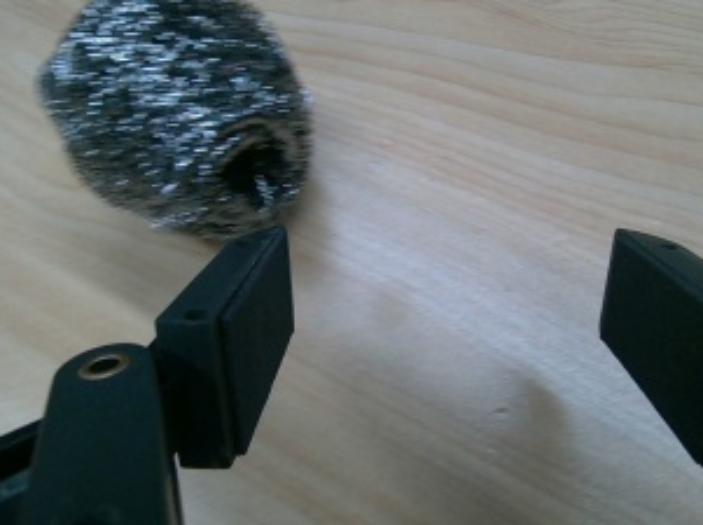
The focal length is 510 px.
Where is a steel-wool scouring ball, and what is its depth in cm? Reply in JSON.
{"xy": [178, 101], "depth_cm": 10.4}
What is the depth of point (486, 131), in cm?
16.2
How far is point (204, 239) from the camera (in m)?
0.141
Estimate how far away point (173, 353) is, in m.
0.064
